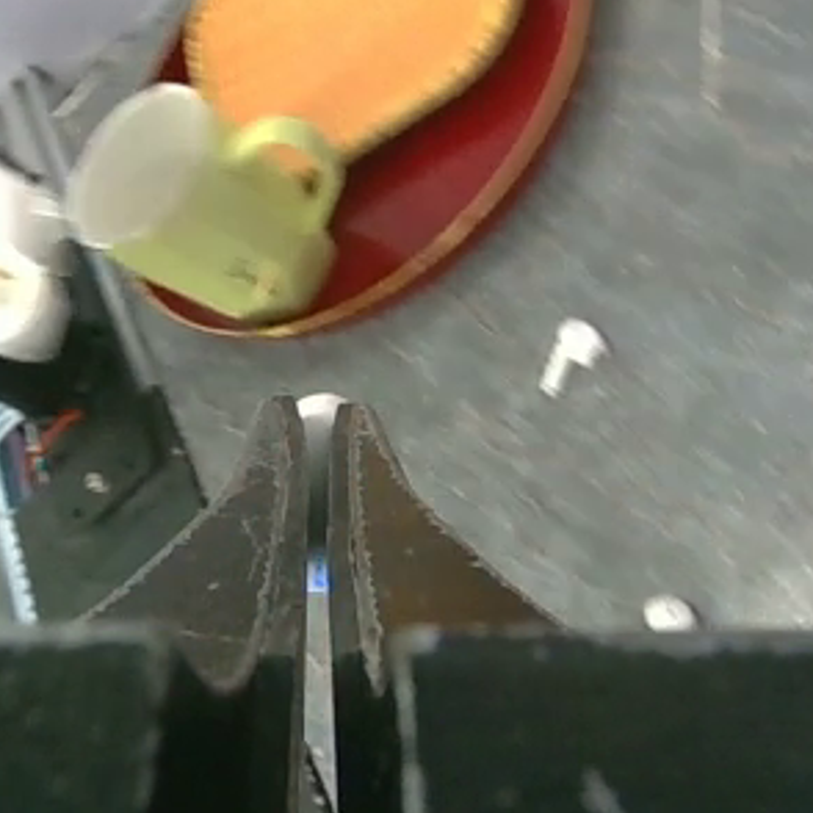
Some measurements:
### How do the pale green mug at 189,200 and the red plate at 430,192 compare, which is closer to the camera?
pale green mug

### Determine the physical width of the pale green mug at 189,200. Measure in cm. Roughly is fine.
8

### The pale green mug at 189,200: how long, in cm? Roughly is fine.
13

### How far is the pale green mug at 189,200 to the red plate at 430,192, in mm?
129

